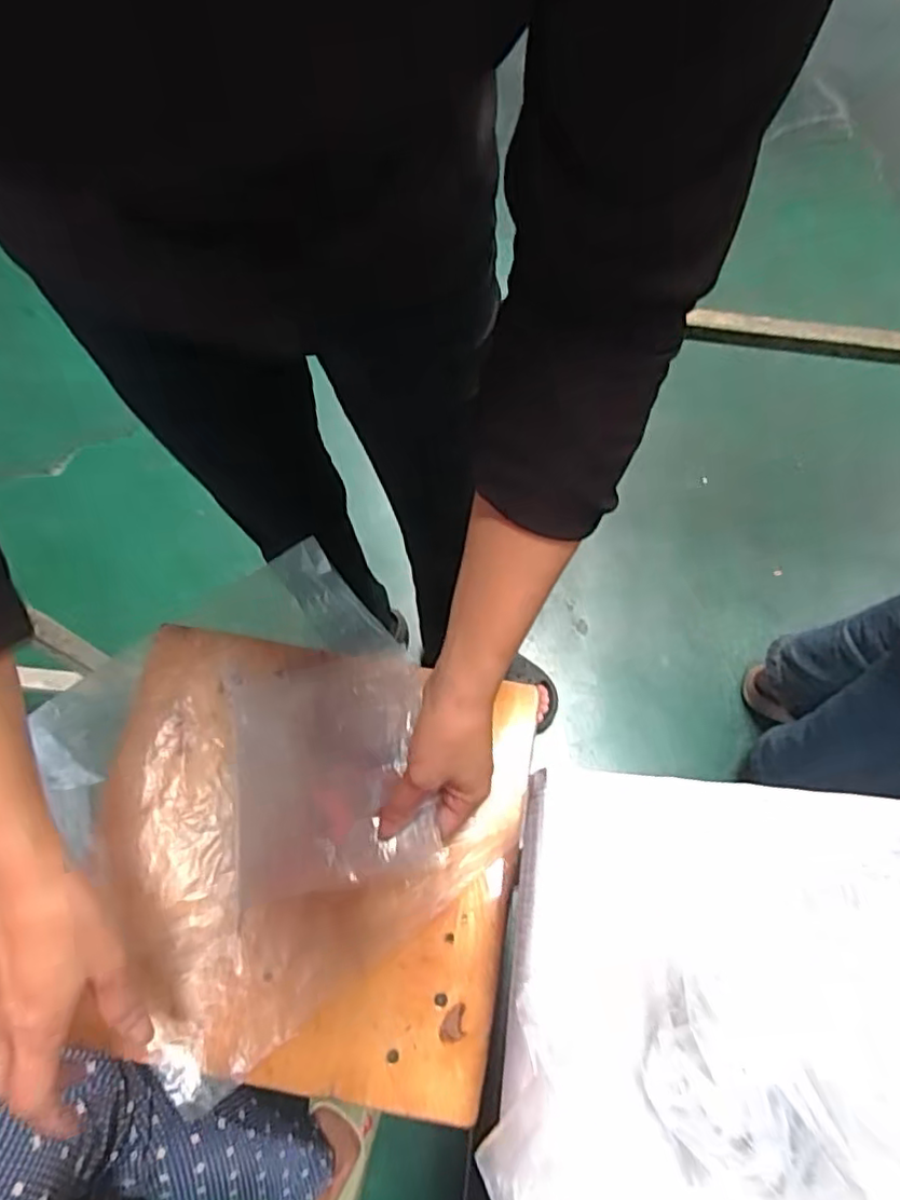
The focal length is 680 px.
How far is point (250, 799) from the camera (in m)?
0.444
